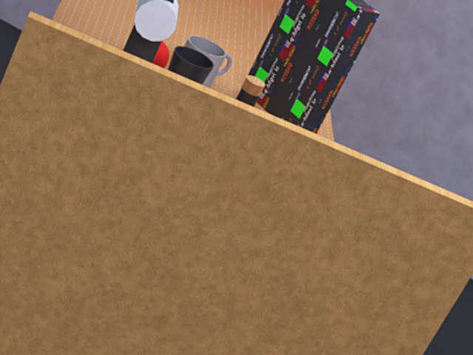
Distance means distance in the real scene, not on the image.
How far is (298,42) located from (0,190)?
1085 millimetres

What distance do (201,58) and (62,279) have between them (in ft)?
2.824

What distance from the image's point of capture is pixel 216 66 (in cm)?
258.7

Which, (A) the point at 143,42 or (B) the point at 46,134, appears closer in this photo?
(B) the point at 46,134

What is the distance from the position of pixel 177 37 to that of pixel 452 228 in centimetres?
128.1

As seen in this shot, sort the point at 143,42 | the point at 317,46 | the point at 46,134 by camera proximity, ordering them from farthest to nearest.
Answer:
1. the point at 317,46
2. the point at 143,42
3. the point at 46,134

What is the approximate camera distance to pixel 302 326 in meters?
1.709

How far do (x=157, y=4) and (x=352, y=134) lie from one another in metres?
2.450

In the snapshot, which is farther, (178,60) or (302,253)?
(178,60)

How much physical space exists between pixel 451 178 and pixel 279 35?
7.064ft

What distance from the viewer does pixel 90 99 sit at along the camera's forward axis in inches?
61.95

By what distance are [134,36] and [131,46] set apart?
0.067 ft

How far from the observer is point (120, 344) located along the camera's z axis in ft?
5.667

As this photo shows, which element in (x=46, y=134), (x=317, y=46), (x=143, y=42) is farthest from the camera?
(x=317, y=46)

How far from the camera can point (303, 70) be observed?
8.447ft

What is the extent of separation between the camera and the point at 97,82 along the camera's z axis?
156.4 cm

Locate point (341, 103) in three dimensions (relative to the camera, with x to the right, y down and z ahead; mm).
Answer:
(383, -272, 4656)

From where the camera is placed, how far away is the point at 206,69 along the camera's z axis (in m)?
2.392

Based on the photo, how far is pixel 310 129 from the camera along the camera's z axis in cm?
259.9

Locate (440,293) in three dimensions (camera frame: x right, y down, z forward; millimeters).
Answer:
(269, 154, 1683)

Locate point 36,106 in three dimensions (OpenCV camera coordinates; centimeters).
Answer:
(-24.8, -8.9, 157.9)

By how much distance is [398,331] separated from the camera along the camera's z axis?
1.710 meters

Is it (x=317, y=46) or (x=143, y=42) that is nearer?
(x=143, y=42)
